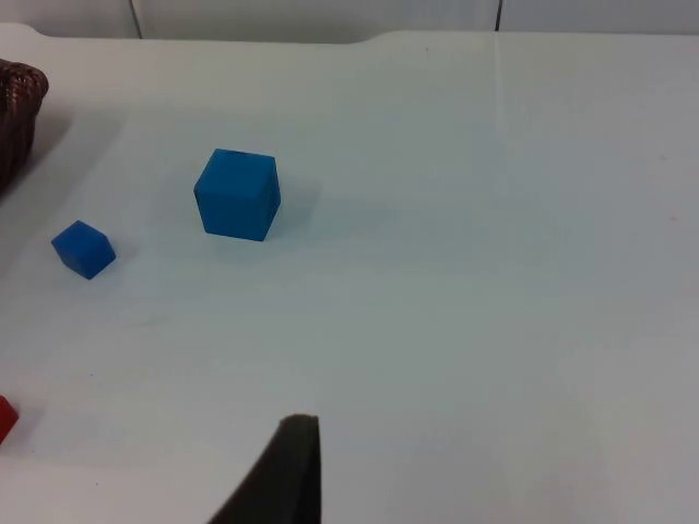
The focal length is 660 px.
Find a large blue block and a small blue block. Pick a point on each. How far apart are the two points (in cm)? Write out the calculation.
Large blue block: at (237, 195), depth ≈ 49.6 cm
Small blue block: at (83, 249), depth ≈ 49.6 cm
Offset in the image plane ≈ 12.0 cm
Depth offset = 49.6 − 49.6 = 0.0 cm
Straight-line distance = √(offset in the image plane² + depth offset²) = √(12.0² + 0.0²) = 12.0 cm
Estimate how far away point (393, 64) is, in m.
0.69
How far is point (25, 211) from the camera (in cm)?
56.3
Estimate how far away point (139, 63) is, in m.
0.70
